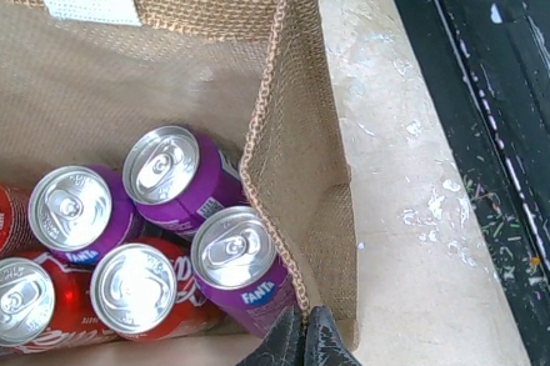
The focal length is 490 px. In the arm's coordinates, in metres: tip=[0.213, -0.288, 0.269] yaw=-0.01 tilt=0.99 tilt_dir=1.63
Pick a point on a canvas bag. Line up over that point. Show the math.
Canvas bag: pixel (35, 93)
Spot straight below the gripper: (356, 315)
Offset right in the image: about -0.178 m
Offset up in the image: about 0.129 m
Image right, in the arm's axes = (cos(yaw), sin(yaw)) = (cos(-0.01), sin(-0.01)) = (1.000, -0.010)
Image up, in the arm's axes = (-sin(yaw), cos(yaw)) = (0.010, 1.000)
Move = offset right * image right + offset up * image up = -0.178 * (1.000, -0.010) + 0.129 * (0.010, 1.000) = (-0.177, 0.131) m
New position = tip + move = (0.213, -0.288) + (-0.177, 0.131) = (0.036, -0.157) m
Distance to move = sqrt((-0.177)^2 + 0.131^2) = 0.220 m
Lined up already (within 0.02 m)? 0.220 >= 0.02, so no
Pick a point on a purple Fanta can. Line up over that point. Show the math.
Purple Fanta can: pixel (180, 178)
Spot straight below the gripper: (356, 315)
Offset right in the image: about -0.097 m
Offset up in the image: about 0.082 m
Image right, in the arm's axes = (cos(yaw), sin(yaw)) = (cos(-0.01), sin(-0.01)) = (1.000, -0.010)
Image up, in the arm's axes = (-sin(yaw), cos(yaw)) = (0.010, 1.000)
Move = offset right * image right + offset up * image up = -0.097 * (1.000, -0.010) + 0.082 * (0.010, 1.000) = (-0.096, 0.083) m
New position = tip + move = (0.213, -0.288) + (-0.096, 0.083) = (0.117, -0.205) m
Distance to move = sqrt((-0.096)^2 + 0.083^2) = 0.127 m
Lined up already (within 0.02 m)? 0.127 >= 0.02, so no
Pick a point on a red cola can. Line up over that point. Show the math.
Red cola can: pixel (30, 302)
Spot straight below the gripper: (356, 315)
Offset right in the image: about -0.193 m
Offset up in the image: about 0.008 m
Image right, in the arm's axes = (cos(yaw), sin(yaw)) = (cos(-0.01), sin(-0.01)) = (1.000, -0.010)
Image up, in the arm's axes = (-sin(yaw), cos(yaw)) = (0.010, 1.000)
Move = offset right * image right + offset up * image up = -0.193 * (1.000, -0.010) + 0.008 * (0.010, 1.000) = (-0.193, 0.010) m
New position = tip + move = (0.213, -0.288) + (-0.193, 0.010) = (0.020, -0.278) m
Distance to move = sqrt((-0.193)^2 + 0.010^2) = 0.193 m
Lined up already (within 0.02 m)? 0.193 >= 0.02, so no
